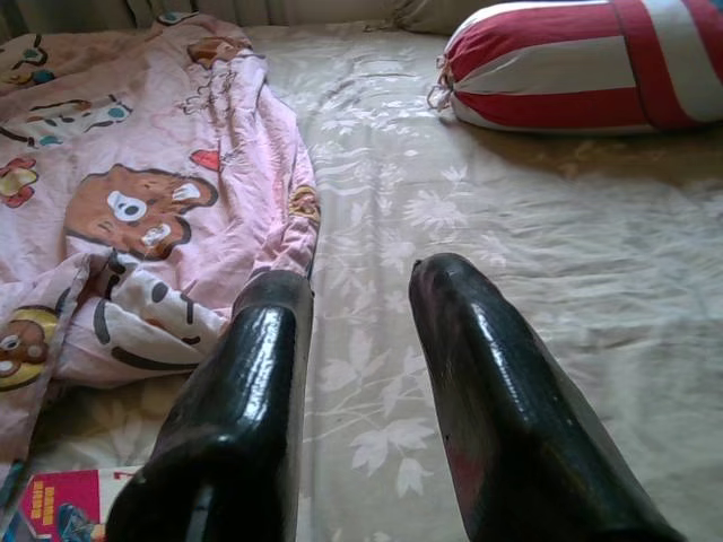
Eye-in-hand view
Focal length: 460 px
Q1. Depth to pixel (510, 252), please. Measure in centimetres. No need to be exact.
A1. It's roughly 58 centimetres from the lens.

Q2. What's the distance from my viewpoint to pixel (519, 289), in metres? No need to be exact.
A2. 0.52 metres, roughly.

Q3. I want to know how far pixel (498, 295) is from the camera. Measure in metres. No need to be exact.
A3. It's roughly 0.08 metres from the lens.

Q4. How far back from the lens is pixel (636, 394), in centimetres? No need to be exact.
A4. Close to 42 centimetres.

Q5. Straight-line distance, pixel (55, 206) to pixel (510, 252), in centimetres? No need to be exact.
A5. It comes to 60 centimetres.

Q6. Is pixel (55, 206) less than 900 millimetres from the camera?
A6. Yes

